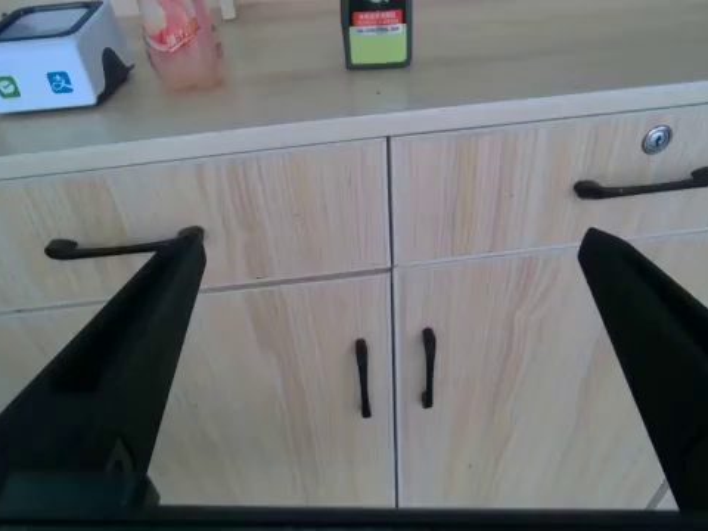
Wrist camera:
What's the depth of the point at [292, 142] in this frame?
Estimated at 37.3 centimetres.

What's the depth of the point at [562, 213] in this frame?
Estimated at 45.4 centimetres.

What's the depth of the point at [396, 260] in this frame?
Estimated at 46.8 centimetres.

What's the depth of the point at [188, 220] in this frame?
Estimated at 40.8 centimetres.

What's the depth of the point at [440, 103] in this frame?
Estimated at 37.8 centimetres.

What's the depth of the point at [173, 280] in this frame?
Estimated at 10.3 centimetres.

